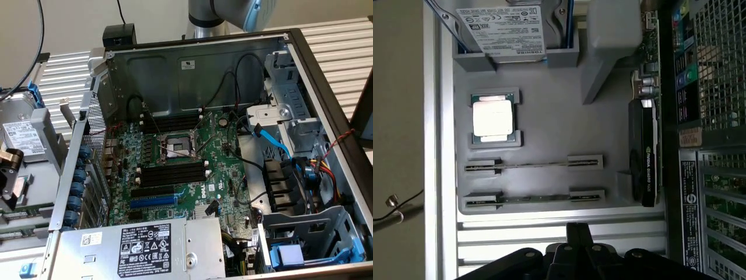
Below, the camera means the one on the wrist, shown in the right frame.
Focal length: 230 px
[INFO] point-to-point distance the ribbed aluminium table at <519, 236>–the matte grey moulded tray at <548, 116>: 14.0 cm
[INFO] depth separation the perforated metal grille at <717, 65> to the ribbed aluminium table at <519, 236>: 7.5 cm
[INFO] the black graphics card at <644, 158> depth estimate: 18.4 cm
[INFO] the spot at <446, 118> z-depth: 26.6 cm
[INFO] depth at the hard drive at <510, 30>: 19.1 cm
